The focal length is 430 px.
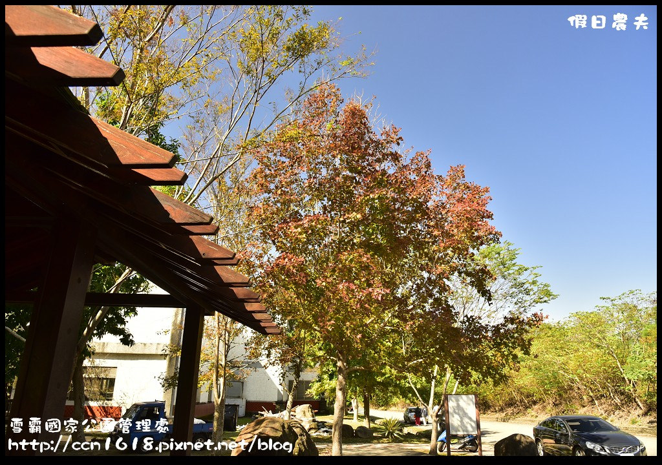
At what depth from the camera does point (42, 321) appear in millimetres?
3029

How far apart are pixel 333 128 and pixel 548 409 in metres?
28.2

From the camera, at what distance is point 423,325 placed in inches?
424

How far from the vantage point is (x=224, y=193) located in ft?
45.0

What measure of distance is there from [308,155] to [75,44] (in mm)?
10430

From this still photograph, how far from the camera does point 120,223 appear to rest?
10.8ft

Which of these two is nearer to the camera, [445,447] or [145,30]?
[145,30]

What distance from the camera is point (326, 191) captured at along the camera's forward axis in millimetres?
11359

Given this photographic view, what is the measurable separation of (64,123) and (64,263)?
1.52m

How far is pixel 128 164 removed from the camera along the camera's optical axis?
197cm

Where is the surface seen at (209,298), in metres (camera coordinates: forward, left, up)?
(5.94, 1.68, -0.92)

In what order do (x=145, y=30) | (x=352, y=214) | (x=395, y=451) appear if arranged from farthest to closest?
(x=395, y=451), (x=352, y=214), (x=145, y=30)

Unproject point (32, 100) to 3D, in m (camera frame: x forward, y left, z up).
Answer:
(2.00, 1.40, 0.62)

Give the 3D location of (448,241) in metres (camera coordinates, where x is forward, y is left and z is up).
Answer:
(10.70, -2.94, -0.22)

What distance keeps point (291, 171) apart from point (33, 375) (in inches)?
362

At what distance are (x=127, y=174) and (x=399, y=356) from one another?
35.3 ft

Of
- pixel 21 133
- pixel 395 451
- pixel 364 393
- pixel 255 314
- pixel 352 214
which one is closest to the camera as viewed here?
pixel 21 133

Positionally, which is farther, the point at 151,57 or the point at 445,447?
the point at 445,447

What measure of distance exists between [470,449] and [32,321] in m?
18.6

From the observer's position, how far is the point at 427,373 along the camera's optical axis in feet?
37.0

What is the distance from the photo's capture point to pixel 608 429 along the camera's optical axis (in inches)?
498

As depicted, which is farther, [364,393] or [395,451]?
[364,393]

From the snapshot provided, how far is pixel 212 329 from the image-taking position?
16.3m
